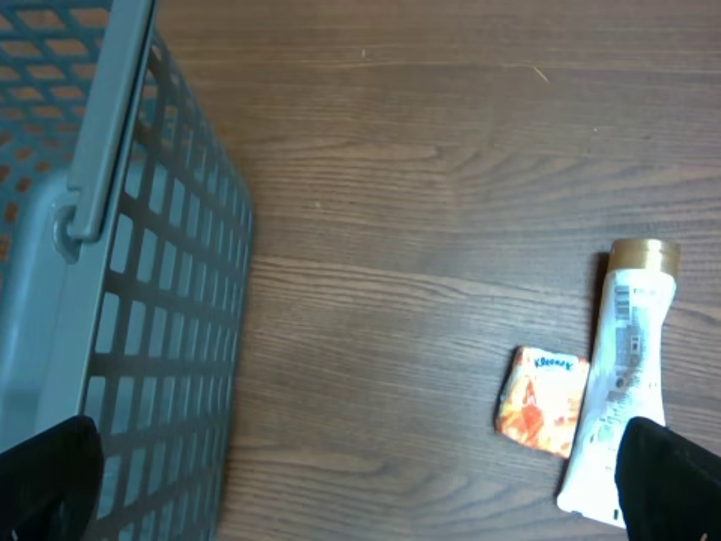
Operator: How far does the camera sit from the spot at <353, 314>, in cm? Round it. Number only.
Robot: 44
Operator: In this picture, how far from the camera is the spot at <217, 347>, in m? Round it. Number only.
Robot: 0.38
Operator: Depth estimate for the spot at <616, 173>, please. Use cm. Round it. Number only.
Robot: 43
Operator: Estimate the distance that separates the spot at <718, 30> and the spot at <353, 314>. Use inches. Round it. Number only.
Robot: 17
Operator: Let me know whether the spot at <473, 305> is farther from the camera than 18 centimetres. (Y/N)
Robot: Y
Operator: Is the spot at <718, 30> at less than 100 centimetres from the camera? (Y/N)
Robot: Y
